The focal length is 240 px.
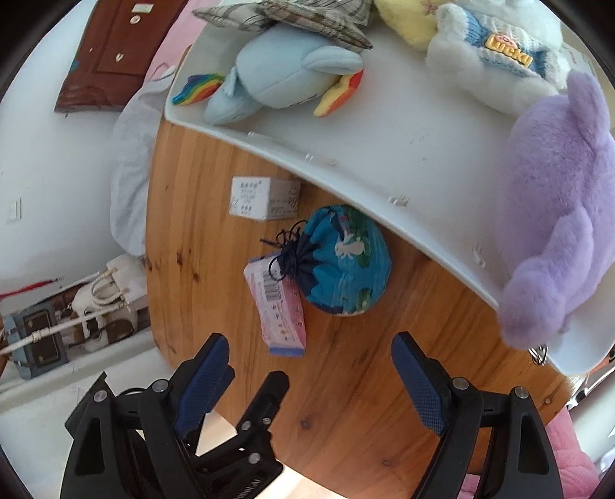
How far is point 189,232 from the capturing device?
283mm

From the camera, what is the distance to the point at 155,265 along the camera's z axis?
1.205 ft

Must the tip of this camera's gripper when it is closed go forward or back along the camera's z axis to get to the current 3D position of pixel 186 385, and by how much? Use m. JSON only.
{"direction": "back", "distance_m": 0.060}

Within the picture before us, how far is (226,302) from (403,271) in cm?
20.2

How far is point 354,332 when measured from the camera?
189 mm

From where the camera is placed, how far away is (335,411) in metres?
0.221

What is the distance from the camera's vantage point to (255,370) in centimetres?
27.2

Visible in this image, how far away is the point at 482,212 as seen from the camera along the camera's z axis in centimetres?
11.9

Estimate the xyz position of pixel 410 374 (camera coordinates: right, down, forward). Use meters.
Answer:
(0.041, 0.043, 0.086)

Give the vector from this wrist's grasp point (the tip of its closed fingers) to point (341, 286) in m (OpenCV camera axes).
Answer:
(0.018, -0.027, 0.016)

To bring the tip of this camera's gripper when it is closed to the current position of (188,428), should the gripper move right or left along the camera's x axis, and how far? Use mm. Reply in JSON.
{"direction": "left", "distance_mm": 43}

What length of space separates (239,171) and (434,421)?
0.245 m

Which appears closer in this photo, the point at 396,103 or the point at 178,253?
the point at 396,103

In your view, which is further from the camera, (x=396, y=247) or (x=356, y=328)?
(x=356, y=328)

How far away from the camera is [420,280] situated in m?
0.152

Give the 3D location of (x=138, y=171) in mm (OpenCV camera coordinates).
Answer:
(-474, -274, 483)

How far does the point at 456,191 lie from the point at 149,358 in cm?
63.8

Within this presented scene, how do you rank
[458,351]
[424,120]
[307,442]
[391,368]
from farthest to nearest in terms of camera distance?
[307,442] > [391,368] > [458,351] > [424,120]

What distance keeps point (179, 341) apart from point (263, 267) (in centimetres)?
30.3

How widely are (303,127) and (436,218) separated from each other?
125mm

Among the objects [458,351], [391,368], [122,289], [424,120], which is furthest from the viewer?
[122,289]

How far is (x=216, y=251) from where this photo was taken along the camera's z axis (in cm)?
25.8

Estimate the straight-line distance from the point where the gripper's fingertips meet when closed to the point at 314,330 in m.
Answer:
0.082

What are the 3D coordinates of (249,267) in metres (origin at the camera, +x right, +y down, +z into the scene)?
(-0.054, -0.003, 0.204)

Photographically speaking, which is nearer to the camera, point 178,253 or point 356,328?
point 356,328

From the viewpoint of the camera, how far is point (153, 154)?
0.313 m

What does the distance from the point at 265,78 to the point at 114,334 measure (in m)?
0.847
